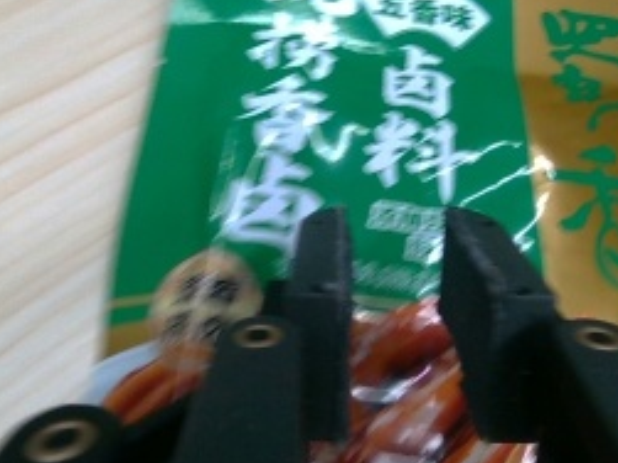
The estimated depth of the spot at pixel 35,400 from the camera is 12.0 cm.
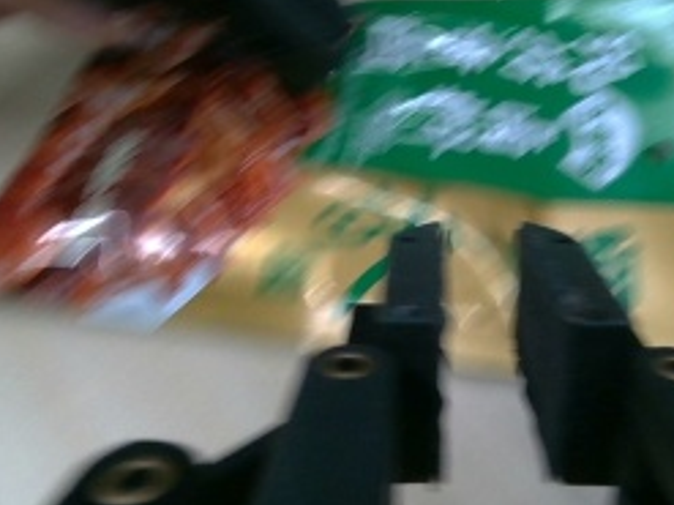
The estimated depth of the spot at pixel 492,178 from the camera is 19.2 cm.
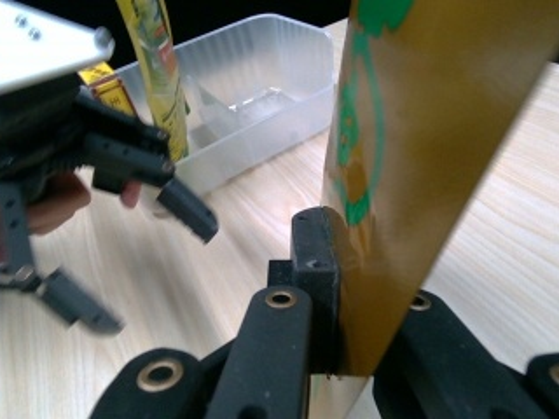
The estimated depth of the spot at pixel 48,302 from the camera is 17.1 cm.
